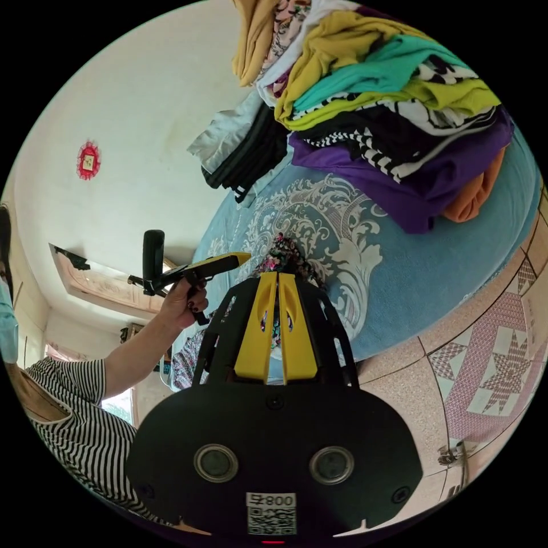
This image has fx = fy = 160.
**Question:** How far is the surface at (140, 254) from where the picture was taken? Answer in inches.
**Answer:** about 44.6 in

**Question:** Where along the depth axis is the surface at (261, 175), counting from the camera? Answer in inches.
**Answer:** about 23.9 in

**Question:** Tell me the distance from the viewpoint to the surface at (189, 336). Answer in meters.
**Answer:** about 0.910 m

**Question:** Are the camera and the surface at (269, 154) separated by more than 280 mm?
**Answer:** yes

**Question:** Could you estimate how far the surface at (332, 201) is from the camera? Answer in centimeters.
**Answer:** about 32.6 cm

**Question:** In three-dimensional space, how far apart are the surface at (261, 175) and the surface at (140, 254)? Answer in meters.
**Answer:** about 1.284 m

